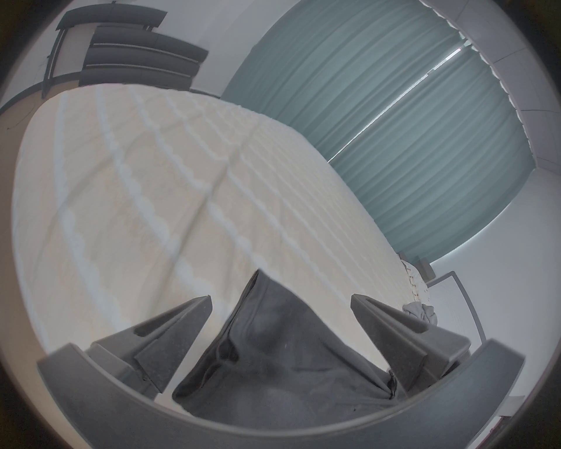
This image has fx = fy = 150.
In camera coordinates, the spot at pixel (170, 329) has a depth of 5.0 cm.
The Euclidean distance from the spot at pixel (368, 99) to the spot at pixel (171, 224) measures 166.5 cm.
The spot at pixel (291, 93) appears at a camera distance of 124.5 cm.
The camera is separated from the spot at pixel (171, 224) by 13.5 cm.
Of the two, the spot at pixel (368, 99) and the spot at pixel (205, 232), the farther is the spot at pixel (368, 99).
The camera's distance to the spot at pixel (343, 213) comes out to 55.1 cm.
